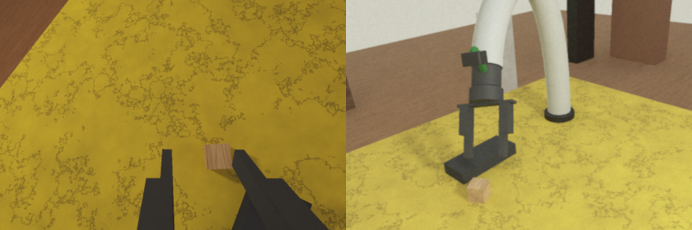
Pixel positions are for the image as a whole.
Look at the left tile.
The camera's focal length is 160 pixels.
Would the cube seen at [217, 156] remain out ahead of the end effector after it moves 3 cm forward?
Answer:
Yes.
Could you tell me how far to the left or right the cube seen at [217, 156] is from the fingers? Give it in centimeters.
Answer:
Right: 3.6 cm.
